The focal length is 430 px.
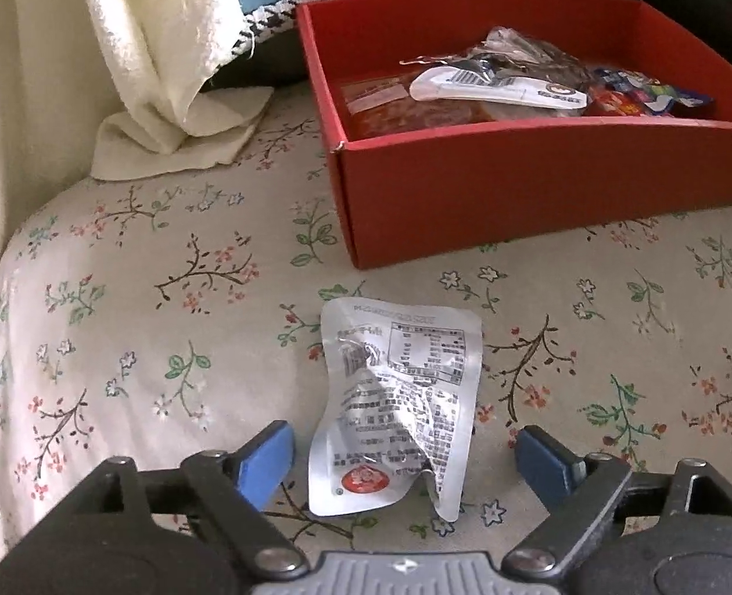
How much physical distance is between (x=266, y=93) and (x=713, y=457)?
34.3 centimetres

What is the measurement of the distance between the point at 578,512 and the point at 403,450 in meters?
0.075

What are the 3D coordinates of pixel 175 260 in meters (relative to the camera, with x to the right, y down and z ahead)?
(-0.099, -0.021, 0.210)

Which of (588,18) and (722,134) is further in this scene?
(588,18)

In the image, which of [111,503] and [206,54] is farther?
[206,54]

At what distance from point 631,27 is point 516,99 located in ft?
0.788

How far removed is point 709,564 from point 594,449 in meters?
0.110

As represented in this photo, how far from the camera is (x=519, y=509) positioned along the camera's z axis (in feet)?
0.447

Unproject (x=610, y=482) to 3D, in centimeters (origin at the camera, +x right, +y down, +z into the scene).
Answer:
(5.2, 3.9, 7.6)

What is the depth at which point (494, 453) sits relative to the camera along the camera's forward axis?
0.487 feet

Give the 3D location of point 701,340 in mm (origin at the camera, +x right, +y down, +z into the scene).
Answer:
(161, 18, 163)

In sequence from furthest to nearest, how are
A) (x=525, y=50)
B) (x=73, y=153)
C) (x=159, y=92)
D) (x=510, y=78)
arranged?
(x=73, y=153), (x=525, y=50), (x=159, y=92), (x=510, y=78)

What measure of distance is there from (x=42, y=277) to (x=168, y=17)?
16.8cm

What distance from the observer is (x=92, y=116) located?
0.796 ft

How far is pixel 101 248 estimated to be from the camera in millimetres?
220

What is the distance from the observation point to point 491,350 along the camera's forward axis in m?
0.170

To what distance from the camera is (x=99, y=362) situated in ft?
0.592

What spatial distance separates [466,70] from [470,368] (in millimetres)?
145

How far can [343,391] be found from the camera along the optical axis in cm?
15.9

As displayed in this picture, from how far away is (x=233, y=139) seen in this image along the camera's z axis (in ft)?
0.836

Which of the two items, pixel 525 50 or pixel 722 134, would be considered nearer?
pixel 722 134

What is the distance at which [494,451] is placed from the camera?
0.488 ft

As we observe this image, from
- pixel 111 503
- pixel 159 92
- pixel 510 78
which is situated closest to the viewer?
pixel 111 503
